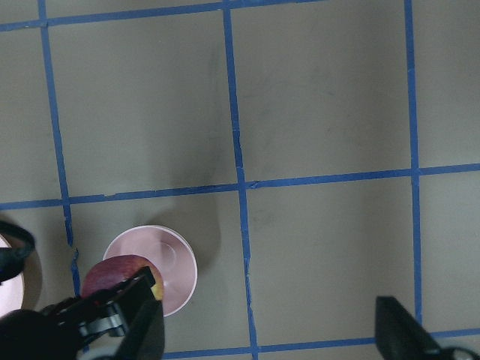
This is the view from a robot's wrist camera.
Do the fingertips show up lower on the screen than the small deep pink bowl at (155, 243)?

Yes.

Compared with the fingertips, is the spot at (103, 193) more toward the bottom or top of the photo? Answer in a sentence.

The spot at (103, 193) is nearer the top of the photo than the fingertips.

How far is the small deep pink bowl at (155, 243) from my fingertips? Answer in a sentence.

The small deep pink bowl at (155, 243) sits 352 millimetres from the gripper's fingertips.

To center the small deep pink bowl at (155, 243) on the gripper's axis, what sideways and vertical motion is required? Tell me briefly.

It's 135 millimetres to the left and 63 millimetres down.

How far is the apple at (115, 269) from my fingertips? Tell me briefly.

The apple at (115, 269) sits 270 millimetres from the gripper's fingertips.

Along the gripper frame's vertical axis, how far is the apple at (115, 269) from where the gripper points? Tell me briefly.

Move 62 millimetres down.

